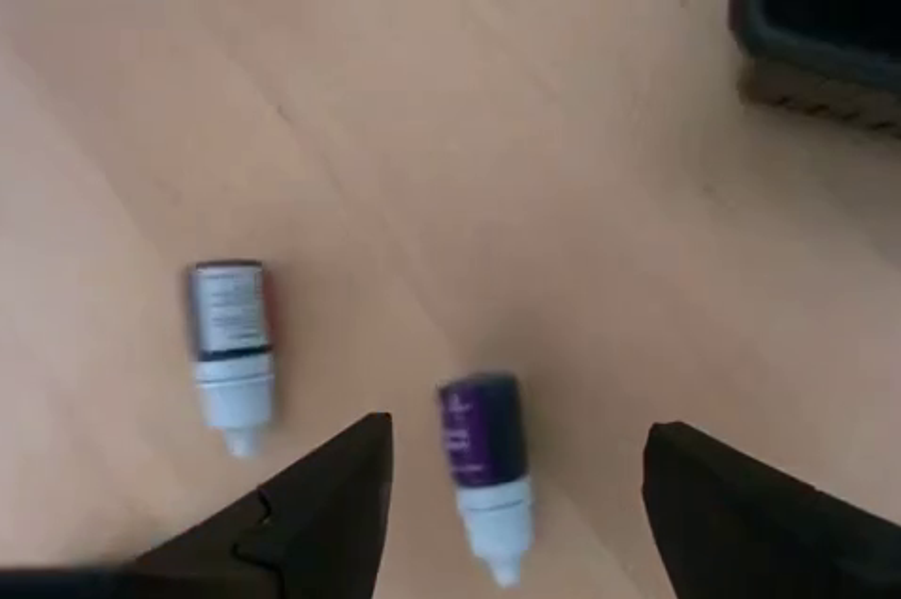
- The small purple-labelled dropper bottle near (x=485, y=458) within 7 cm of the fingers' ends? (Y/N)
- Y.
